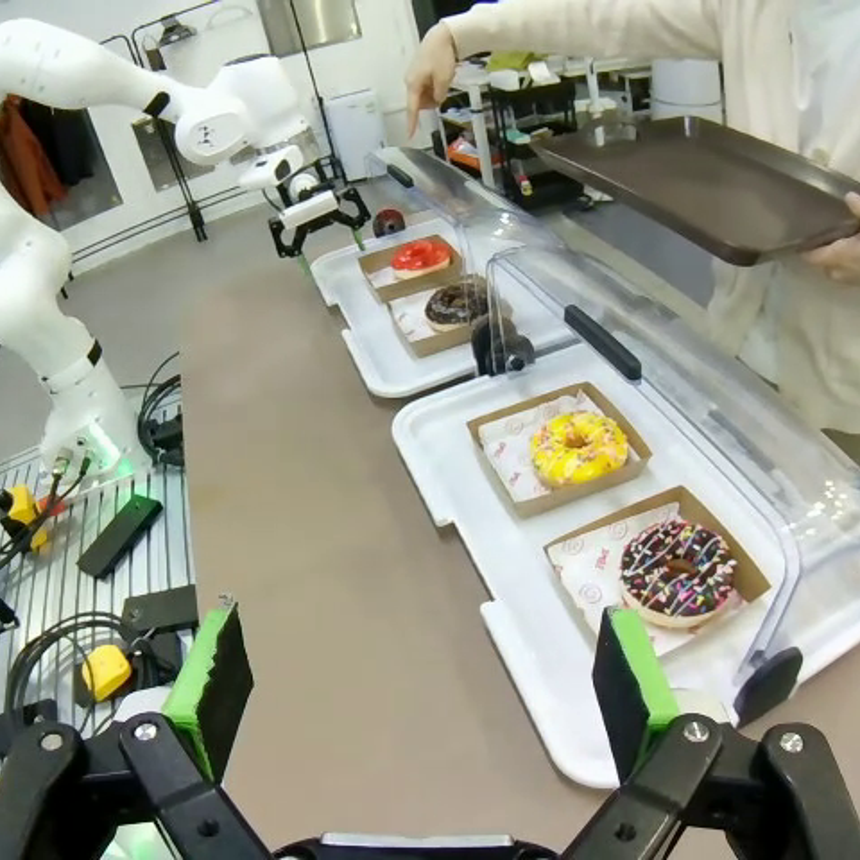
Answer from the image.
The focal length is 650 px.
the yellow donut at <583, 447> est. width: 91mm
